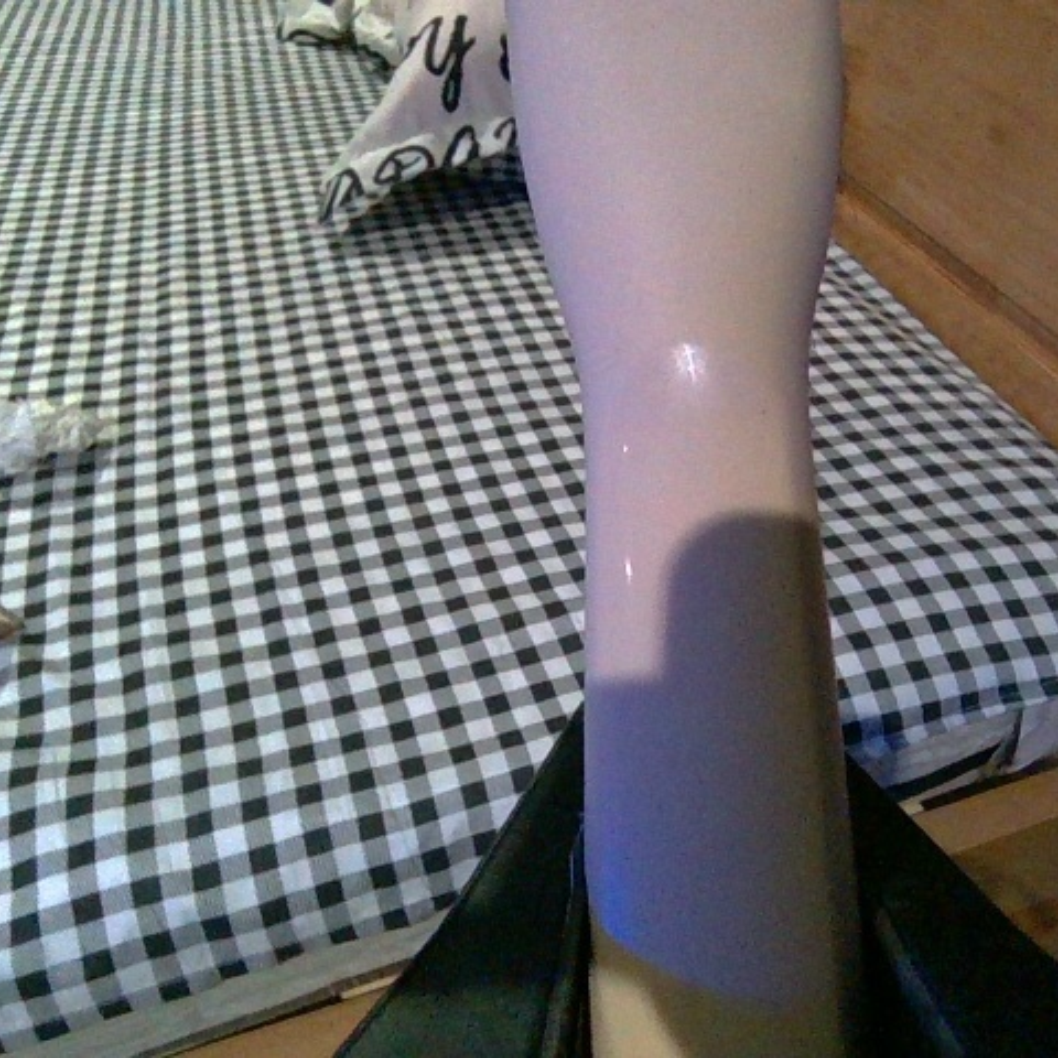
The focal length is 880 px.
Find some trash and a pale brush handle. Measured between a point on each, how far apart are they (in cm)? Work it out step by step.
Trash: at (16, 426), depth ≈ 45.9 cm
Pale brush handle: at (684, 333), depth ≈ 8.3 cm
Offset across the image ≈ 32.5 cm
Depth offset = 45.9 − 8.3 = 37.6 cm
Distance = √(offset across the image² + depth offset²) = √(32.5² + 37.6²) = 49.7 cm
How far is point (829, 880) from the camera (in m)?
0.071
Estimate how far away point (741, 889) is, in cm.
6.8
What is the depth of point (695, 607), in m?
0.074
